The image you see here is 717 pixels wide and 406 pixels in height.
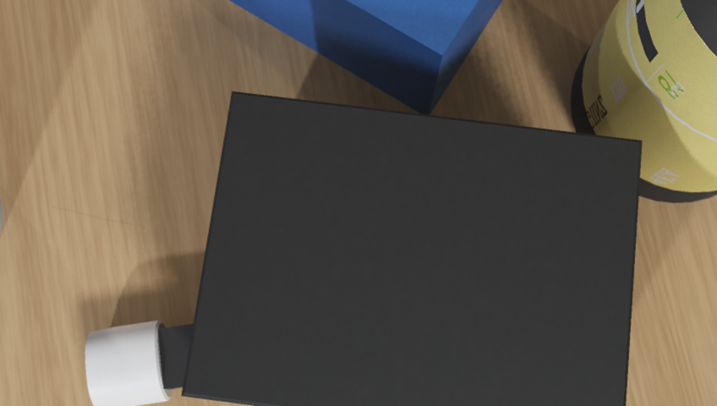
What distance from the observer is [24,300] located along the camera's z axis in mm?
255

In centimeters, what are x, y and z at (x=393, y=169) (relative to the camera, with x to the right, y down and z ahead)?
(0.8, -0.7, 19.4)

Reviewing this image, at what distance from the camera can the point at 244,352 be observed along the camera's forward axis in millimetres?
185

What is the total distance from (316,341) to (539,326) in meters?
0.047

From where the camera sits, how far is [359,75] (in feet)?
0.875

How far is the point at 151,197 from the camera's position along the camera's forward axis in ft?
0.856

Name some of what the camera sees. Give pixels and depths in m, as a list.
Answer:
- box (413, 261): 0.189 m

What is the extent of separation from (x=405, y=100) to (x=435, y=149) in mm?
71

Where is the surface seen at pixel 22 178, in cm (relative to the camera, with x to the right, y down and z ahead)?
(-10.0, -0.7, 26.2)

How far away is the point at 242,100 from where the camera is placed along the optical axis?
0.197 m

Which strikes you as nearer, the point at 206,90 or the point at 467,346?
the point at 467,346

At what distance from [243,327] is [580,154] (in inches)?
3.26

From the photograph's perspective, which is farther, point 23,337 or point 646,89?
point 23,337

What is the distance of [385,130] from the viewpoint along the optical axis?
195 mm

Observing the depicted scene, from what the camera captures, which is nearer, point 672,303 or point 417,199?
point 417,199

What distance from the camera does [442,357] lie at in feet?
0.607

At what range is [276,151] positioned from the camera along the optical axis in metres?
0.195
